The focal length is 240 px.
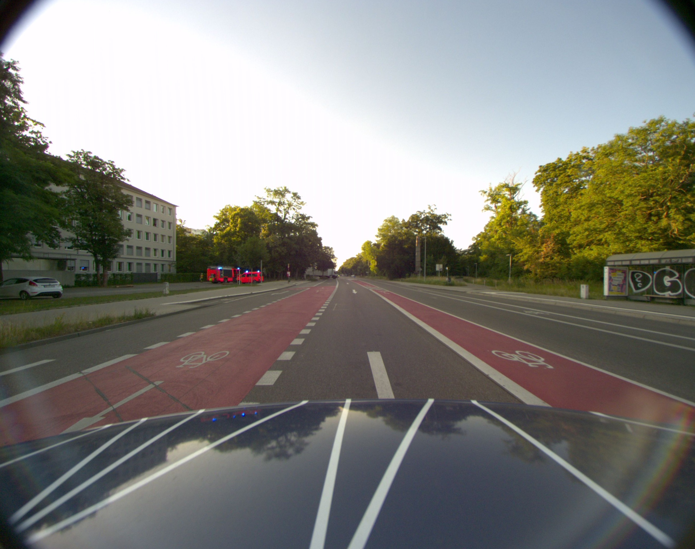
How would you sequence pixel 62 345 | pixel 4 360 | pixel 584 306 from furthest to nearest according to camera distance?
pixel 584 306 → pixel 62 345 → pixel 4 360

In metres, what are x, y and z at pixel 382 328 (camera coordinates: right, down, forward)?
(1.04, 1.58, 7.50)

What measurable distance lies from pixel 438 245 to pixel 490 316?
56.9 metres

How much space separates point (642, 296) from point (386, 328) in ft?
63.8

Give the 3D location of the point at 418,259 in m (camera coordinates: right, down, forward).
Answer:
(18.30, -4.80, 64.23)

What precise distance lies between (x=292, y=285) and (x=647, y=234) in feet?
124

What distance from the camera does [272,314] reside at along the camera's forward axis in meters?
10.6

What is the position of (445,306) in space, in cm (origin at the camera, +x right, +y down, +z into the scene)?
(509, 156, 1289)

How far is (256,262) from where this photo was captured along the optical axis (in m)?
31.0

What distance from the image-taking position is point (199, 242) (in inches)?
2684

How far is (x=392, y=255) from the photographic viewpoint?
64.9m

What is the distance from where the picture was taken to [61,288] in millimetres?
16368

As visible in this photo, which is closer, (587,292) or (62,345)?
(62,345)

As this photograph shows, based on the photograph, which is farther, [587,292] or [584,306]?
[587,292]

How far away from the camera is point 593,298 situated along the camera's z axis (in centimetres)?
1668

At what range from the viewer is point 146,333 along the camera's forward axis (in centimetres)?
762

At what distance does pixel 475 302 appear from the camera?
15.2 metres

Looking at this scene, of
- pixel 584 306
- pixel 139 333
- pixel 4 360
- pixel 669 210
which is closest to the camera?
pixel 4 360

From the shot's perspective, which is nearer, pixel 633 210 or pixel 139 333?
pixel 139 333

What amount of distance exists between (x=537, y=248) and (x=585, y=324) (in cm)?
2762

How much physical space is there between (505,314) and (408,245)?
200 ft

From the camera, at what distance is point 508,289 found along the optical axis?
24897mm

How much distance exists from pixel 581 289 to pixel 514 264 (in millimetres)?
20572
